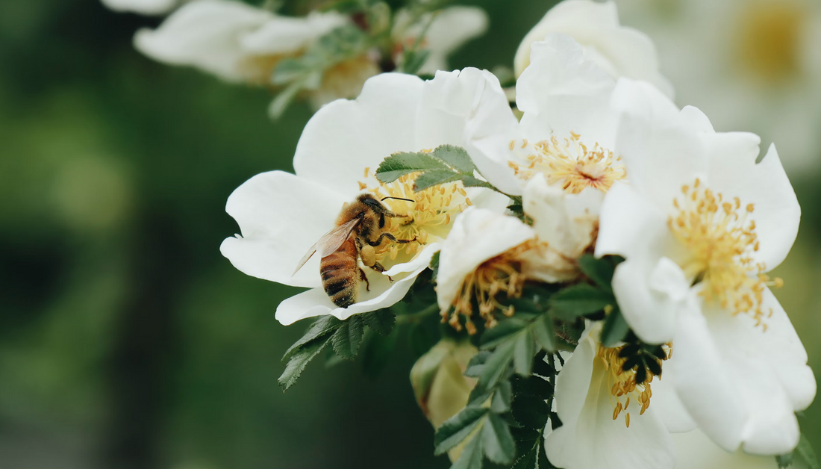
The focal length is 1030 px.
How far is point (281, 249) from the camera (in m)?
0.134
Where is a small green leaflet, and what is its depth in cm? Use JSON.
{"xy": [431, 167], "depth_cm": 12.4}
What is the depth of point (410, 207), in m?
0.142
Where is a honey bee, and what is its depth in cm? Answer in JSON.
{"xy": [353, 246], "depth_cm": 13.4}
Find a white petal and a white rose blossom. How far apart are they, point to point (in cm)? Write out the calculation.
White petal: at (765, 373), depth ~ 10.9 cm
White rose blossom: at (707, 269), depth ~ 11.4 cm
Offset across the image ~ 1.2 cm
Depth offset = 11.4 - 10.9 = 0.5 cm
Straight-line distance = sqrt(offset across the image**2 + depth offset**2) = sqrt(1.2**2 + 0.5**2) = 1.3 cm
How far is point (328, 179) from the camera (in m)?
0.140
